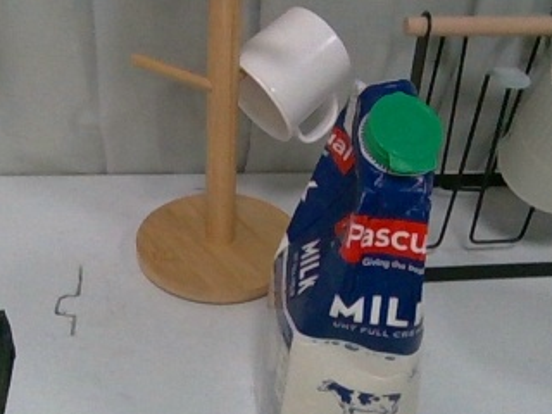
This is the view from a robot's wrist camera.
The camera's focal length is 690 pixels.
<question>Where's the cup at pixel (294, 64) relative to the claw, left or right?</question>
<answer>Right</answer>
